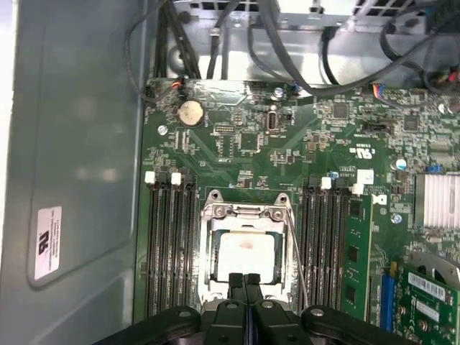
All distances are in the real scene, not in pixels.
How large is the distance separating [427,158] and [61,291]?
0.889ft

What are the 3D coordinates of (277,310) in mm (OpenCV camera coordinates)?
(19, 52, 109)

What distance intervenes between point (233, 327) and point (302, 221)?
0.482 feet

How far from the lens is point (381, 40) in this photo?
0.223 m

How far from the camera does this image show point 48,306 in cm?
12.9

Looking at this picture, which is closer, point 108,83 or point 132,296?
point 108,83

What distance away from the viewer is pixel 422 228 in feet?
0.749

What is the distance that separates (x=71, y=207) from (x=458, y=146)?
0.284 metres

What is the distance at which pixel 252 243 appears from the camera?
0.737 feet

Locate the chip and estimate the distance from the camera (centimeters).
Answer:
(245,253), 22.4 centimeters

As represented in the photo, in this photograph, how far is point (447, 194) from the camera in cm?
22.1

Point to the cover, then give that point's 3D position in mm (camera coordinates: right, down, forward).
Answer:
[245, 212], at (13, 30, 228)

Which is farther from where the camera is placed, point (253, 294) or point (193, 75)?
point (193, 75)

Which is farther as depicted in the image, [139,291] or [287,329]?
[139,291]

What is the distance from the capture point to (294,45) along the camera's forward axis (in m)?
0.249

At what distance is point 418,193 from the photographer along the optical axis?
0.225m

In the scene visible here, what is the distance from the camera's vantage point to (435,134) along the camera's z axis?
23.1 centimetres

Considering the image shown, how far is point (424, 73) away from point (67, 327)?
0.299 meters

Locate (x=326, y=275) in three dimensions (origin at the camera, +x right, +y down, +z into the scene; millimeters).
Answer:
(79, 80, 228)
